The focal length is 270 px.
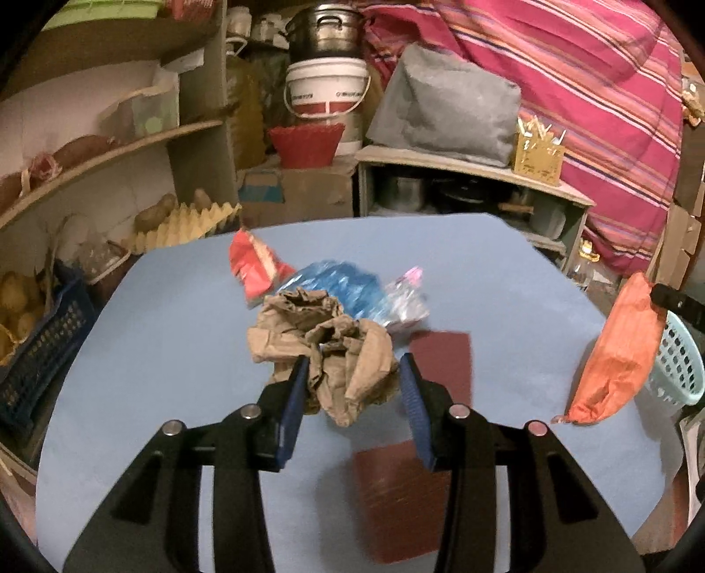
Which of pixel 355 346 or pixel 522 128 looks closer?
pixel 355 346

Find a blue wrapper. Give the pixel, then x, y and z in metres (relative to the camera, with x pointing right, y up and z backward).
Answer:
(339, 287), at (-0.010, 0.002, -0.215)

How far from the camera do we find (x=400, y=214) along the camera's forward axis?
0.858 meters

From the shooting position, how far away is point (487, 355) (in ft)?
0.762

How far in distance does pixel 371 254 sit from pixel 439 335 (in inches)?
6.84

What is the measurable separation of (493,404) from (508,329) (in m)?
0.098

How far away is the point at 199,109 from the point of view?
1.795 feet

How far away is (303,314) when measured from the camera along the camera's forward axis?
0.126 metres

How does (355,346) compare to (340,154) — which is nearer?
(355,346)

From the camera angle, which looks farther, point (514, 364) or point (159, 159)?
point (159, 159)

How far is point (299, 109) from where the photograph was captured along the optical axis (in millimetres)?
790

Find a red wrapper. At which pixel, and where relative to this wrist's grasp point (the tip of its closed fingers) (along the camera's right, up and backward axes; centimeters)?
(254, 269), offset (-11.3, 5.8, -16.5)

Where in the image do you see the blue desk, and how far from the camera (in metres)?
(154, 353), 0.233 metres

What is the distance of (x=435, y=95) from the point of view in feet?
2.067

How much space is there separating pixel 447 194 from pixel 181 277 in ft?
2.505

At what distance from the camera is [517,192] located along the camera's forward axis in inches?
32.17

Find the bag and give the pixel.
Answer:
(616,353)

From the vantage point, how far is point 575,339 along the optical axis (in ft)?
0.768

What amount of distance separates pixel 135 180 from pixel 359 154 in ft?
2.218

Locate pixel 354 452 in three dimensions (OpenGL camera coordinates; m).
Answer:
(0.001, -0.116, -0.169)

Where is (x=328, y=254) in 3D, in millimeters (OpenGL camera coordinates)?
(-34, 50, -378)

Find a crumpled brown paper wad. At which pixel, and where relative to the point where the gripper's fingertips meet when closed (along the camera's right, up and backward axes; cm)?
(324, 344), offset (-1.2, 1.1, 1.3)
